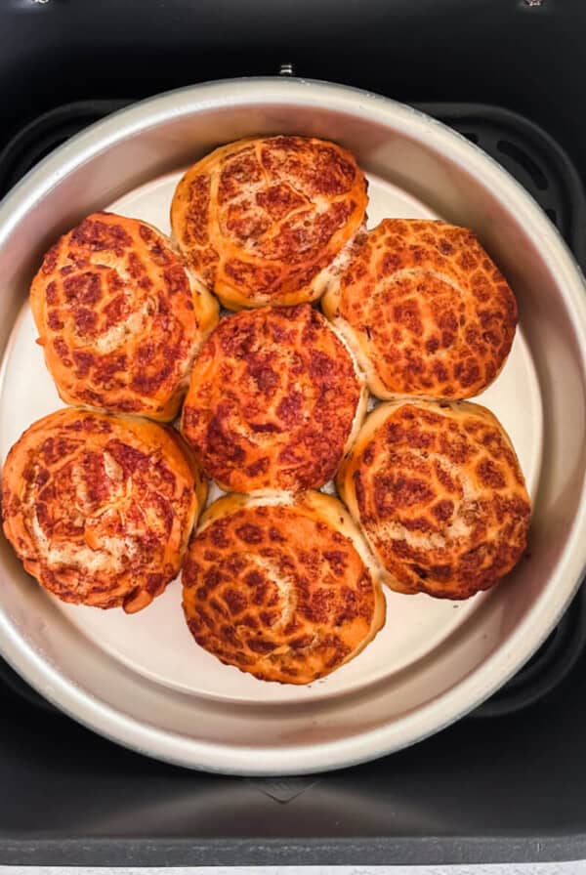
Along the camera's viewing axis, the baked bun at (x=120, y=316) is 0.413m out.
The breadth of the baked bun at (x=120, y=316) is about 0.056m.
